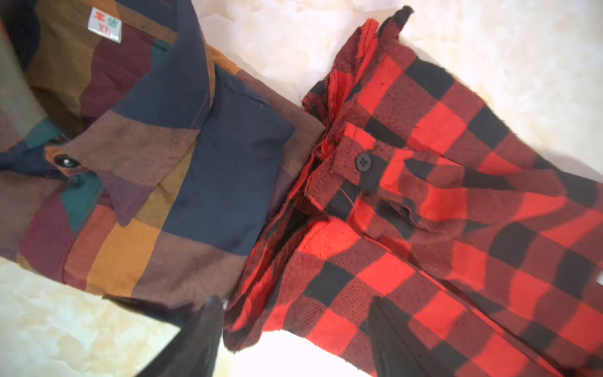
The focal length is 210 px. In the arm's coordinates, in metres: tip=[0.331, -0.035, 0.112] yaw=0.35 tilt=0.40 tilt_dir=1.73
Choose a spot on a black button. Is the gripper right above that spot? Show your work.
Black button: at (63, 160)
Going straight down, the gripper lands at: (284, 252)
Error right in the image ≈ -0.148 m
Error up in the image ≈ 0.065 m
Image right, in the arm's axes = (cos(yaw), sin(yaw)) = (cos(0.35), sin(0.35)) = (0.939, 0.343)
Image up, in the arm's axes = (-sin(yaw), cos(yaw)) = (-0.343, 0.939)
Move = error right × image right + error up × image up = -0.148 × (0.939, 0.343) + 0.065 × (-0.343, 0.939) = (-0.161, 0.010) m
Target = tip + move = (0.331, -0.035) + (-0.161, 0.010) = (0.170, -0.025) m
Distance to move = √((-0.161)² + 0.010²) = 0.161 m
Lined up (within 0.02 m)? 0.161 ≥ 0.02, so no
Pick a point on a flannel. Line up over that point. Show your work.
Flannel: at (428, 215)
Going straight down, the gripper lands at: (284, 252)
Error right in the image ≈ 0.122 m
Error up in the image ≈ 0.024 m
Image right, in the arm's axes = (cos(yaw), sin(yaw)) = (cos(0.35), sin(0.35)) = (0.939, 0.343)
Image up, in the arm's axes = (-sin(yaw), cos(yaw)) = (-0.343, 0.939)
Move = error right × image right + error up × image up = 0.122 × (0.939, 0.343) + 0.024 × (-0.343, 0.939) = (0.106, 0.064) m
Target = tip + move = (0.331, -0.035) + (0.106, 0.064) = (0.437, 0.029) m
Distance to move = √(0.106² + 0.064²) = 0.124 m
Lined up before the move (within 0.02 m)? 0.124 ≥ 0.02, so no
